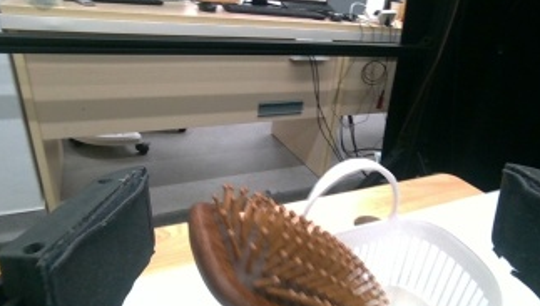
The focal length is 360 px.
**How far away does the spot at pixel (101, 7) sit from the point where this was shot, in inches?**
approximately 47.0 in

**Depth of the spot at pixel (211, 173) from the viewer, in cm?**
approximately 174.4 cm

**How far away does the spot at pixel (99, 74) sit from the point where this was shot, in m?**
approximately 1.215 m

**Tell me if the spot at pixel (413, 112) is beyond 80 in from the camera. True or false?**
false

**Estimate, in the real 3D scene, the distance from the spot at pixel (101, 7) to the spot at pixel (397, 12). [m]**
approximately 1.186 m

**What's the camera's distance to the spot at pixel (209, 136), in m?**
approximately 2.111 m

